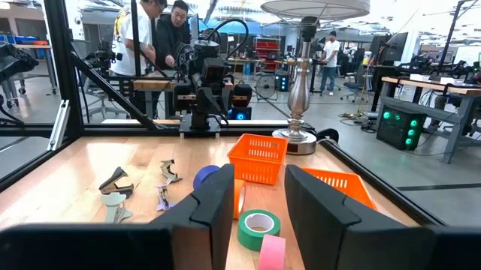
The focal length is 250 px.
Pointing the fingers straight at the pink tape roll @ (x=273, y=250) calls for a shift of 0.025 meters right and 0.150 meters down.
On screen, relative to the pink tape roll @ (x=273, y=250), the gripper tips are higher.
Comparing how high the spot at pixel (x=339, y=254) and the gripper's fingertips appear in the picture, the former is lower.
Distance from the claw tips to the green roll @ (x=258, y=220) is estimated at 0.281 meters.
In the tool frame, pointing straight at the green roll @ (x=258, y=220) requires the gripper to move down.
